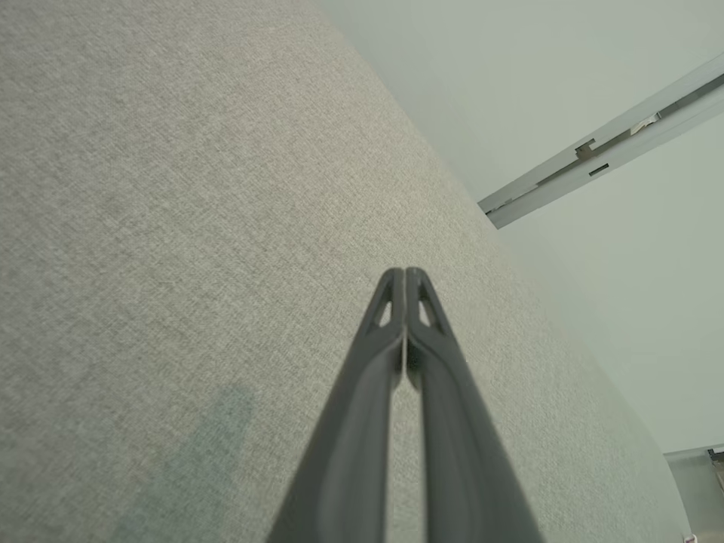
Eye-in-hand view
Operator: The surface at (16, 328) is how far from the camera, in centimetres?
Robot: 11.7 cm
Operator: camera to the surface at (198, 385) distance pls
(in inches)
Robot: 5.7 in
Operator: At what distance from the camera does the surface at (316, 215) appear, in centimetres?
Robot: 21.7 cm
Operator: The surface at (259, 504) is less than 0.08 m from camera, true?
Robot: no
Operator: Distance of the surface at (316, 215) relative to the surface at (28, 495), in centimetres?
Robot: 16.2 cm
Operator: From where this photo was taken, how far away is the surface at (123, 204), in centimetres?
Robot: 15.0 cm
